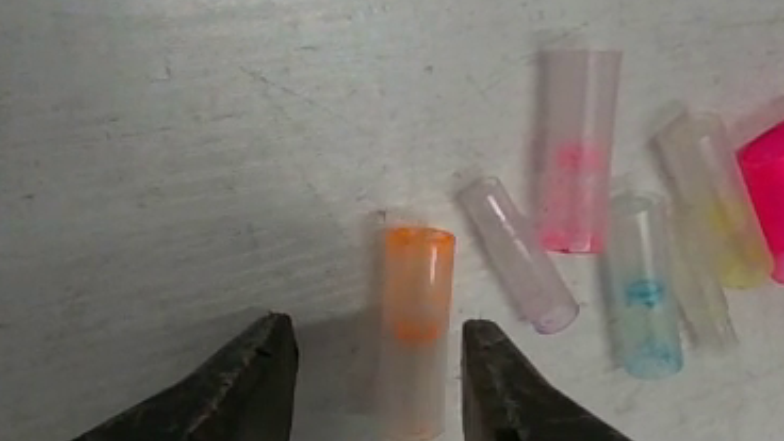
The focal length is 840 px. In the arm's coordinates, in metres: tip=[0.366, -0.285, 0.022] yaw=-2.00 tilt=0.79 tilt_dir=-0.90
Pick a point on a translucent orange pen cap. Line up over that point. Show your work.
Translucent orange pen cap: at (416, 252)
Going straight down, the gripper lands at: (355, 325)
Gap right in the picture ≈ 0.011 m
Gap up in the picture ≈ 0.014 m
Picture right, in the arm's axes = (cos(yaw), sin(yaw)) = (cos(-2.00), sin(-2.00)) = (-0.416, -0.909)
Picture up, in the arm's axes = (-sin(yaw), cos(yaw)) = (0.909, -0.416)
Move = gap right * picture right + gap up * picture up = 0.011 * (-0.416, -0.909) + 0.014 * (0.909, -0.416) = (0.008, -0.016) m
New position = tip + move = (0.366, -0.285) + (0.008, -0.016) = (0.374, -0.301) m
Length of the move = sqrt(0.008^2 + (-0.016)^2) = 0.018 m
Lined up before the move (within 0.02 m)? 0.018 < 0.02, so yes
